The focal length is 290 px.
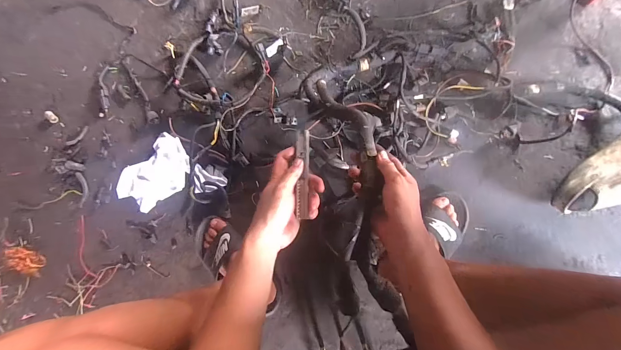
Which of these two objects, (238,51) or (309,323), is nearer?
(309,323)

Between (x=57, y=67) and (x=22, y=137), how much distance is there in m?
0.240

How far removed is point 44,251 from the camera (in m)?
0.809

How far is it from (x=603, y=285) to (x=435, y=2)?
76.7cm

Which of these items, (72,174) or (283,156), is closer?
(283,156)

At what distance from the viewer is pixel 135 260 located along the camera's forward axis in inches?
30.85

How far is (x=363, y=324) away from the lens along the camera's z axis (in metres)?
0.719

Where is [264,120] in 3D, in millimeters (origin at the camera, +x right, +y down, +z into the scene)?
(-130, -153, 807)

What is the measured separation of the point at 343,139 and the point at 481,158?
0.349 m

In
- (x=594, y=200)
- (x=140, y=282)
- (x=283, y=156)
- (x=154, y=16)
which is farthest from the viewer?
(x=154, y=16)

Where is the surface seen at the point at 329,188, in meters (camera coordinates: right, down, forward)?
(0.050, 0.037, 0.769)

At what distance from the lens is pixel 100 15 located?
89.1cm

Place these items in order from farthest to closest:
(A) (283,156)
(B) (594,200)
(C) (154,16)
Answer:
(C) (154,16)
(B) (594,200)
(A) (283,156)

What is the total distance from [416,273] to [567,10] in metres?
0.850

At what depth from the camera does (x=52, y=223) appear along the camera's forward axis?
2.723 feet

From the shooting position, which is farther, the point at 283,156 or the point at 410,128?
the point at 410,128

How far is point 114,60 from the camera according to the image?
0.865 metres

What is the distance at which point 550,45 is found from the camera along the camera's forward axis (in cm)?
77.1

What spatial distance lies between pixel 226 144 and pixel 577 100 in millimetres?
925

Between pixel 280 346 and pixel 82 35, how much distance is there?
1075 millimetres

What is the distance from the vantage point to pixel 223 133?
0.782m

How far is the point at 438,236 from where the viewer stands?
65.1 cm

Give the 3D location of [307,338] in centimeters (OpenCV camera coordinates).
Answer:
(-0.9, 41.0, 72.1)
